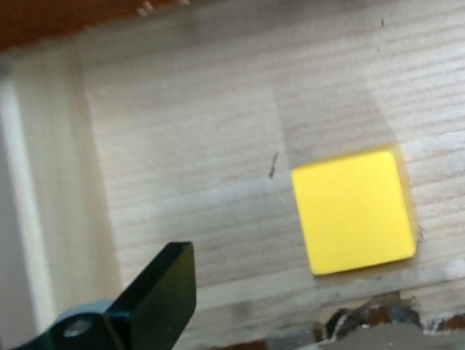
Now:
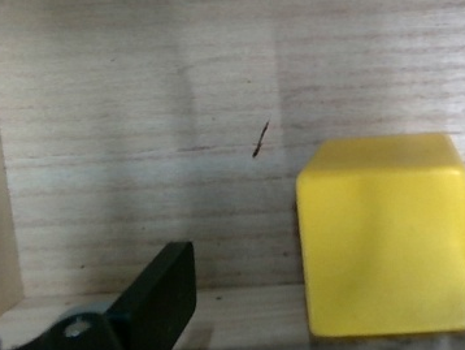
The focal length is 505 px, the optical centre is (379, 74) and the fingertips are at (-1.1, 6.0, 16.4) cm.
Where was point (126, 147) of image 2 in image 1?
[185, 183]
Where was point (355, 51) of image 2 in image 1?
[328, 96]
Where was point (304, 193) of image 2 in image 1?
[297, 184]
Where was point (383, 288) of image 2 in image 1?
[354, 237]
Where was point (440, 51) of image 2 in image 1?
[384, 87]
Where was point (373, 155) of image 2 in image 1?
[341, 158]
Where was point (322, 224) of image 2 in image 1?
[310, 201]
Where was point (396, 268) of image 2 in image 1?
[360, 222]
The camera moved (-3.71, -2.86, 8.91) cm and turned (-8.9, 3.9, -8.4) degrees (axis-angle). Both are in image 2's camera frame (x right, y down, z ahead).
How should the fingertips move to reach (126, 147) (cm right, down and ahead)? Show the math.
Match in image 1: (185, 183)
Lens distortion: small
With the camera's turn undone = (185, 183) rotated by (8.9, -3.9, 8.4) degrees = (140, 73)
Disparity in y = 73 - 147 = -74 px
Pixels from centre = 73 - 74 = -1 px
Depth = (focal length * move down - pixels from centre * move ahead) / disparity = (505 * (-2.86) - (-1) * 8.91) / (-74) = (-1444.3 - (-8.91)) / (-74) = -1435.39 / (-74) = 19.4 cm
Right of the camera = (x - centre x) * depth / focal length = (126 - 379) * 19.4 / 505 = -9.7 cm
Down from the camera = (y - centre y) * depth / focal length = (147 - 74) * 19.4 / 505 = 2.8 cm
Offset = (right, down, depth) - fingertips = (-9.7, 2.8, 19.4) - (-1.1, 6.0, 16.4) = (-8.6, -3.2, 3.0) cm
Between the fingers? no
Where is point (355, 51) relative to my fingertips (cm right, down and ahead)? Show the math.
Match in image 1: (328, 96)
Lens distortion: small
With the camera's turn undone = (328, 96) rotated by (8.9, -3.9, 8.4) degrees = (296, 7)
Disparity in x = 296 - 355 = -59 px
Pixels from centre = 296 - 379 = -83 px
Depth = (focal length * move right - pixels from centre * move ahead) / disparity = (505 * (-3.71) - (-83) * 8.91) / (-59) = (-1873.55 - (-739.53)) / (-59) = -1134.02 / (-59) = 19.2 cm
Right of the camera = (x - centre x) * depth / focal length = (355 - 379) * 19.2 / 505 = -0.9 cm
Down from the camera = (y - centre y) * depth / focal length = (51 - 74) * 19.2 / 505 = -0.9 cm
Offset = (right, down, depth) - fingertips = (-0.9, -0.9, 19.2) - (-1.1, 6.0, 16.4) = (0.2, -6.9, 2.8) cm
Between the fingers? no
